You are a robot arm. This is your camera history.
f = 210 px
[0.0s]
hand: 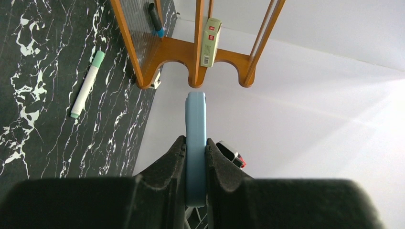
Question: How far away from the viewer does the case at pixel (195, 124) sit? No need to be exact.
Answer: 13 centimeters

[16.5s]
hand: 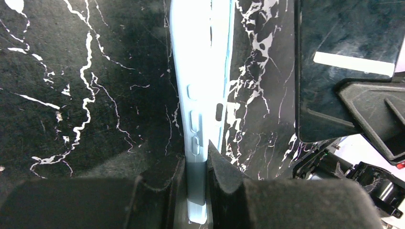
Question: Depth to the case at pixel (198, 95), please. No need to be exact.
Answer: 8 centimeters

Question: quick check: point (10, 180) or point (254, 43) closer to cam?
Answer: Point (10, 180)

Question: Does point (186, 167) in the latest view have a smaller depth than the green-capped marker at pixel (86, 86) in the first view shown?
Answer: Yes

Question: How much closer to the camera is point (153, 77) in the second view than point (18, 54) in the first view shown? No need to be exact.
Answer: 9 centimeters

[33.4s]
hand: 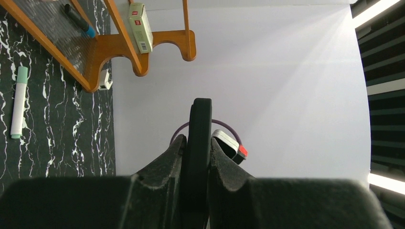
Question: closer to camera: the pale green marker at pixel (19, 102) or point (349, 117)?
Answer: The pale green marker at pixel (19, 102)

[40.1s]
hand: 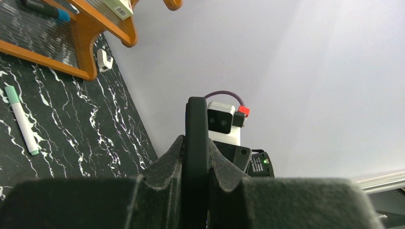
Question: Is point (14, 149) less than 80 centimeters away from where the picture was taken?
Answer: Yes

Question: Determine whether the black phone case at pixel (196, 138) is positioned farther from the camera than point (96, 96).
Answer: No

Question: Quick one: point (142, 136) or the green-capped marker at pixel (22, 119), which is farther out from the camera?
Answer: Point (142, 136)

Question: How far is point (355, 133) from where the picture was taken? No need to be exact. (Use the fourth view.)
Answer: 71 centimeters

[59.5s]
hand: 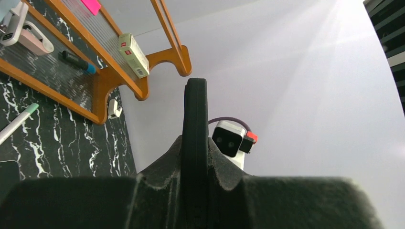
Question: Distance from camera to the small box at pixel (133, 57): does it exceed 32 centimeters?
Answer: Yes

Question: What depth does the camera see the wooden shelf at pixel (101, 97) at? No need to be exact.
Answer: 61 centimeters

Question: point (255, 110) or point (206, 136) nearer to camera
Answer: Point (206, 136)

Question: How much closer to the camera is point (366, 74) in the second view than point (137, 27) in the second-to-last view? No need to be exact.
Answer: 57 centimeters

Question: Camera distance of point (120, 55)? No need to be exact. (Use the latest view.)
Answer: 51 centimeters

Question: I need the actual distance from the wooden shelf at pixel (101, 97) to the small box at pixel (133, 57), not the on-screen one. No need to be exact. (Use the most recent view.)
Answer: 18 centimeters

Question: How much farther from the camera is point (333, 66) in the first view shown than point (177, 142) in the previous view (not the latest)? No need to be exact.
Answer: 65 centimeters

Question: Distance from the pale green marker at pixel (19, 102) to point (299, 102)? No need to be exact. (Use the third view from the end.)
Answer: 81 centimeters

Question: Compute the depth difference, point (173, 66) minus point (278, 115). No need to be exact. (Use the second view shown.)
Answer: -12 centimeters

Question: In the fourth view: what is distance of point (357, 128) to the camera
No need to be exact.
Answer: 70 centimeters

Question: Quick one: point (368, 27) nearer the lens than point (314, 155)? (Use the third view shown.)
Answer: No

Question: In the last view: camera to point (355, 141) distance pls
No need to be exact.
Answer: 70 centimeters

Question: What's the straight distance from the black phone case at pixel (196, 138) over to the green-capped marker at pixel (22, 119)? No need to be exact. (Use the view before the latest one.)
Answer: 38 centimeters

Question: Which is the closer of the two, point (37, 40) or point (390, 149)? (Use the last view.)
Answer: Point (37, 40)

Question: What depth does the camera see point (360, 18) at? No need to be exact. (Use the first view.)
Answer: 60 centimeters

